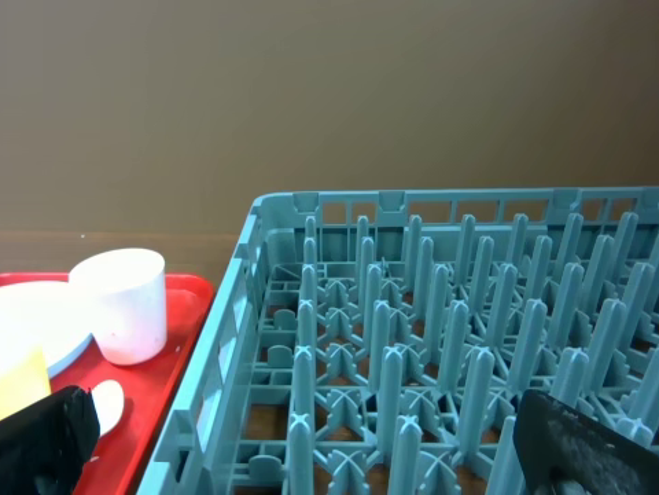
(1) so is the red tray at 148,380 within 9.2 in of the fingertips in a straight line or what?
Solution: No
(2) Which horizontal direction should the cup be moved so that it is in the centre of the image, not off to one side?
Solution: Right
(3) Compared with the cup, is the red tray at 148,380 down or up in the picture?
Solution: Down
